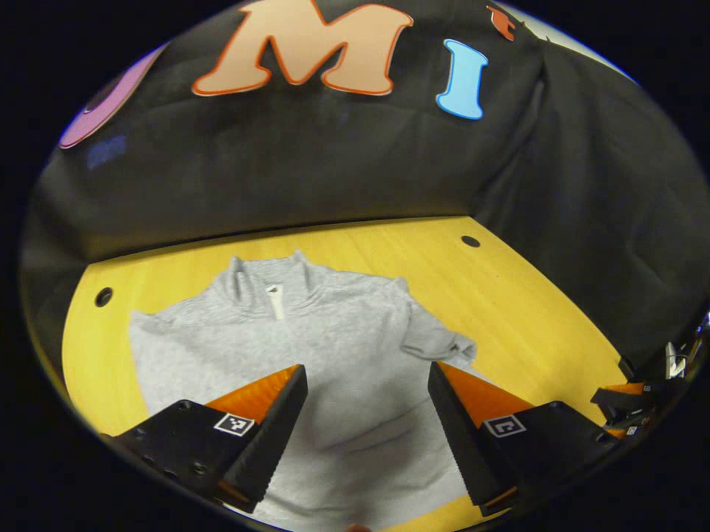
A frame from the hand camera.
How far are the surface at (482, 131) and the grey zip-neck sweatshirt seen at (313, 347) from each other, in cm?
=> around 59.9 cm
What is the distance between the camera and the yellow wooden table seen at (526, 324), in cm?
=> around 32.3 cm
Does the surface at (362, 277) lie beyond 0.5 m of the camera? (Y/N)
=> N
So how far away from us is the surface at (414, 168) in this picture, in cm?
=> around 43.1 cm
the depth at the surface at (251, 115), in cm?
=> around 25.7 cm
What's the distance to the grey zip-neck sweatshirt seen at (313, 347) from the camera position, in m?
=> around 0.258 m
